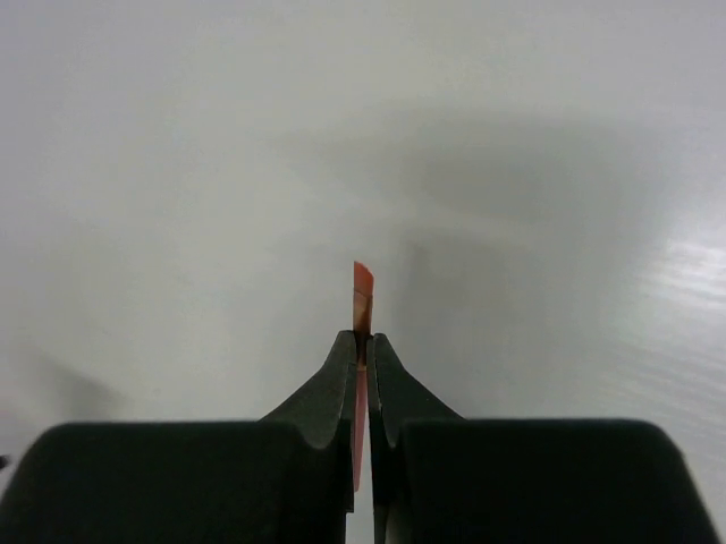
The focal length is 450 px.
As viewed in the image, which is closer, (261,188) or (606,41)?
(606,41)

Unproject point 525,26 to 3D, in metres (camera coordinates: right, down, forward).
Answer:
(0.063, -0.102, 0.179)

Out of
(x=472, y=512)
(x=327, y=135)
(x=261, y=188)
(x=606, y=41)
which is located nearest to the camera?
(x=472, y=512)

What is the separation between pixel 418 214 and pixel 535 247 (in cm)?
5.5

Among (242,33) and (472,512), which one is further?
(242,33)

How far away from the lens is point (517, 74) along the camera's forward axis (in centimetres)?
18.2

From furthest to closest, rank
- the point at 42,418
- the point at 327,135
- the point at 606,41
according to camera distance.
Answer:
the point at 42,418
the point at 327,135
the point at 606,41

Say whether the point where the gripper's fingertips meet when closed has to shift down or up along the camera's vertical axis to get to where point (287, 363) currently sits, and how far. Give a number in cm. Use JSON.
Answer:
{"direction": "down", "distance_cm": 2.7}

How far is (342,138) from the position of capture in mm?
223

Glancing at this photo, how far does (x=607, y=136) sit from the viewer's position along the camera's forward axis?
0.170 metres

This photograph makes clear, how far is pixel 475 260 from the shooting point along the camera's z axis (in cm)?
19.7

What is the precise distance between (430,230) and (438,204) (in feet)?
0.040

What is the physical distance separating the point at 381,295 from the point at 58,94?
0.991 ft

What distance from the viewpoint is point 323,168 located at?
0.753 feet

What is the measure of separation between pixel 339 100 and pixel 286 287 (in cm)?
10.2

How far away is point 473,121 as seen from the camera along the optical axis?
7.58 inches

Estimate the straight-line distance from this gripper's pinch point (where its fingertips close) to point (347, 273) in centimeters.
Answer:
8.3

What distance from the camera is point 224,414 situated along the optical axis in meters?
0.279

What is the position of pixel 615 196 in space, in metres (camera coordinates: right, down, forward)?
(0.094, -0.031, 0.170)

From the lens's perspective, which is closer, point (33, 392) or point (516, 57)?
point (516, 57)

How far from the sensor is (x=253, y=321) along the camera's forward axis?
260 millimetres

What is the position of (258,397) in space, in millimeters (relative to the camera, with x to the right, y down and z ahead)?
(-67, 71, 264)

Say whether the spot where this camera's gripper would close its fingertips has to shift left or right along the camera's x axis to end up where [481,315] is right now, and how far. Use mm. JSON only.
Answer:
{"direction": "right", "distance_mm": 52}

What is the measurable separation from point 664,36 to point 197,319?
272 millimetres

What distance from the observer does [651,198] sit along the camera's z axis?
0.165m

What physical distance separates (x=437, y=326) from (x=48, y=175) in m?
0.333

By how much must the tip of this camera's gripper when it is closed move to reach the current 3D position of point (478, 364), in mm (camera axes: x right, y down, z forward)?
(51, 18, 52)
